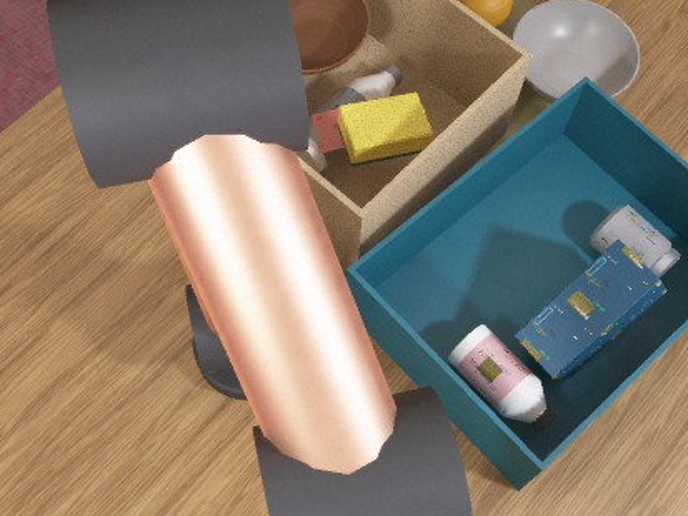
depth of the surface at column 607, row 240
The depth is 107.7 cm.
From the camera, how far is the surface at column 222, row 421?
The camera is 102.8 cm from the surface at column 222, row 421.
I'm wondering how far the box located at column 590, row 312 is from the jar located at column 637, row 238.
The distance is about 15.7 cm.
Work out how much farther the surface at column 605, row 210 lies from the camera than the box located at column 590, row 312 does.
Just about 19.3 cm.
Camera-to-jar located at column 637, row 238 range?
The jar located at column 637, row 238 sits about 106.2 cm away.
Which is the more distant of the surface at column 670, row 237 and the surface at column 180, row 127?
The surface at column 670, row 237 lies farther out.
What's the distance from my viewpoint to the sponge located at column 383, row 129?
106.0 cm or so.
